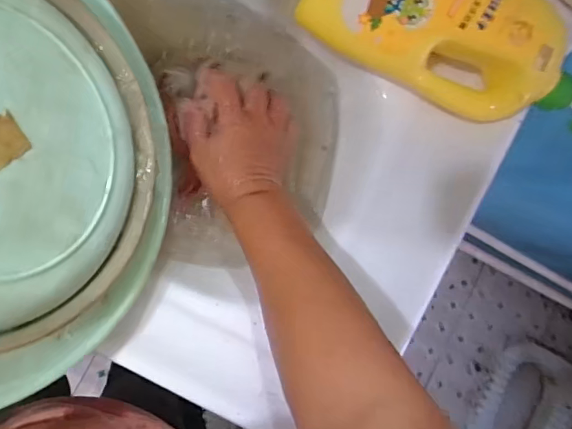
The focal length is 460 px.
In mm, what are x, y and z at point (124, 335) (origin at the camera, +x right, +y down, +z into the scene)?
(-135, 100, 373)

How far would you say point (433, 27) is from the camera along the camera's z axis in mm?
392

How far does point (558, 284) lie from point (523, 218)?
0.599ft

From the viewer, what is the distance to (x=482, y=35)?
0.398 m

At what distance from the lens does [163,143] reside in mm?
390

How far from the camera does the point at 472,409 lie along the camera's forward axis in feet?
4.856

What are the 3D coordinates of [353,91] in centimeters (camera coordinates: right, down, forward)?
(6.6, -12.7, 48.5)

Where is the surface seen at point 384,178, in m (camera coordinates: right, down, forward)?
(0.093, -0.037, 0.476)

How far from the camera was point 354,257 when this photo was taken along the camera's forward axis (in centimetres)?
46.3

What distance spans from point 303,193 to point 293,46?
14.7 centimetres

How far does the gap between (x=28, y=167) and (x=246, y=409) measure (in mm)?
267

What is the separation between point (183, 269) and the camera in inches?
16.80

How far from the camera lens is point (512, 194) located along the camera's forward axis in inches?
53.72

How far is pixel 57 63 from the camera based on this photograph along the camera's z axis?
289 millimetres

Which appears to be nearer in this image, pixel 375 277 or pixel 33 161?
pixel 33 161

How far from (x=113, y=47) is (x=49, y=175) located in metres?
0.117

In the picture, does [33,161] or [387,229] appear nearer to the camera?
[33,161]

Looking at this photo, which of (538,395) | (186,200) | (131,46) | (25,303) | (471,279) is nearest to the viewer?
(25,303)

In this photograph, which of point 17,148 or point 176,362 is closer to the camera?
point 17,148

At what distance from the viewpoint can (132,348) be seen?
1.223 ft

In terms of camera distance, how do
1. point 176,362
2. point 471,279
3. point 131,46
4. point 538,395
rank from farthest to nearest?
point 538,395 → point 471,279 → point 176,362 → point 131,46

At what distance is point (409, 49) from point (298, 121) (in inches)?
4.60

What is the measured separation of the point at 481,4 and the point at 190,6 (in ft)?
0.843
